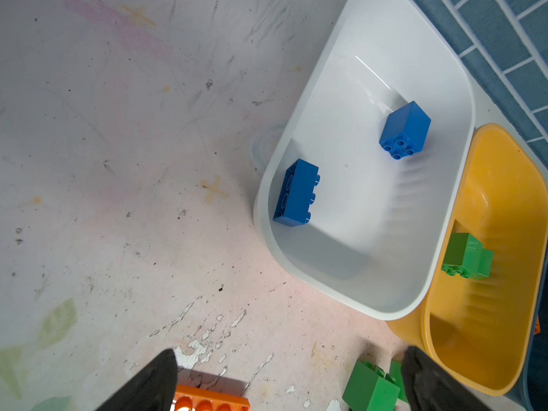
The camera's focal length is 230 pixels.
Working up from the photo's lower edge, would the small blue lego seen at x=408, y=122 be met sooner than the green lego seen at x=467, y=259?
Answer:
No.
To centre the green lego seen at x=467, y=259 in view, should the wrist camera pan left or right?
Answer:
Right.
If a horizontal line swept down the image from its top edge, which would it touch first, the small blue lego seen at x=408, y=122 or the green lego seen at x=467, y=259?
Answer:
The small blue lego.
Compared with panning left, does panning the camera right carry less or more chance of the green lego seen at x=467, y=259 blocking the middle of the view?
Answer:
More.
